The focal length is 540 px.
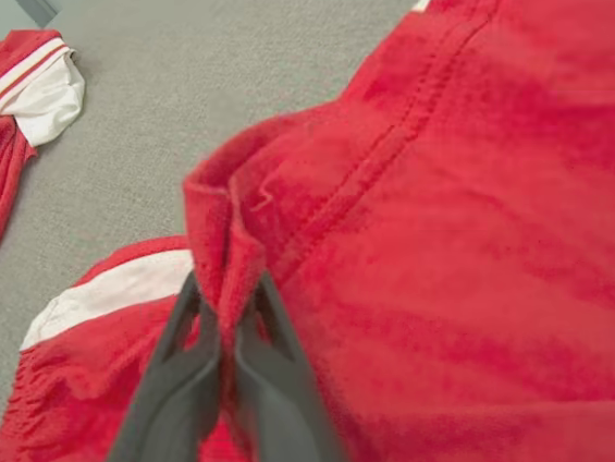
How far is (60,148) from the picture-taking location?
0.319 m

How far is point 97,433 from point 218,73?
0.196 metres

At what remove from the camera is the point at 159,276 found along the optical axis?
0.167m

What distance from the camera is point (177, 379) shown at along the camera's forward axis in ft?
0.243

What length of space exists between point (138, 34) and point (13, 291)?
20.6 cm

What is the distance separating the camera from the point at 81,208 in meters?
0.272

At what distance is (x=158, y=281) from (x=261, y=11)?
20.0 cm

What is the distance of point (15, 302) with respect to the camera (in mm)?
260

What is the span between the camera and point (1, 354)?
0.810 ft

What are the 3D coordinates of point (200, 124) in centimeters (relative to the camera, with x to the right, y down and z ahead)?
(-5.3, -5.3, 26.4)

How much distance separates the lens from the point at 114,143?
0.956 feet

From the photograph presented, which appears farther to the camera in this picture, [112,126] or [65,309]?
[112,126]

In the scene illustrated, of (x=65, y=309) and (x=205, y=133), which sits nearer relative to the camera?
(x=65, y=309)

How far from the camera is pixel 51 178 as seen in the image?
30.5 centimetres

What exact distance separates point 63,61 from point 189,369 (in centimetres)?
33.0

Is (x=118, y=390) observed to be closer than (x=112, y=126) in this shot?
Yes

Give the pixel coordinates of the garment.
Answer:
(546,229)

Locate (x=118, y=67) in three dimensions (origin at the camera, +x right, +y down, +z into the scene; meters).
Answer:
(-0.129, -0.113, 0.351)
